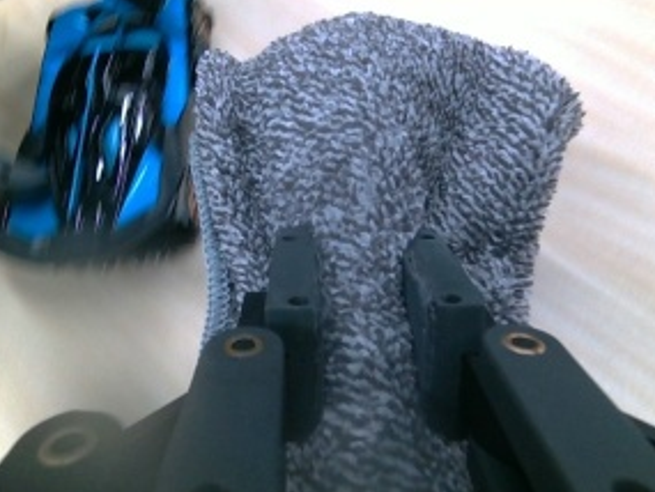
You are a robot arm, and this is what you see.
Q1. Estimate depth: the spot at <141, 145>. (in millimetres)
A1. 169 millimetres

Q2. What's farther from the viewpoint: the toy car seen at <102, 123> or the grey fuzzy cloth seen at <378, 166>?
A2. The toy car

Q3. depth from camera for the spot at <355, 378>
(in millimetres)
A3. 82 millimetres

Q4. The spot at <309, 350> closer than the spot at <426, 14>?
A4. Yes

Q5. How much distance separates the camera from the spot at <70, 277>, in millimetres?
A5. 181 millimetres

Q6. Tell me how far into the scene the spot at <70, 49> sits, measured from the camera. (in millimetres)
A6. 201 millimetres

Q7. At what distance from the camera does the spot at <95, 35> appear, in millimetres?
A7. 202 millimetres

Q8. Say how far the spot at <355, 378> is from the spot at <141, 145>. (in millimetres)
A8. 125 millimetres

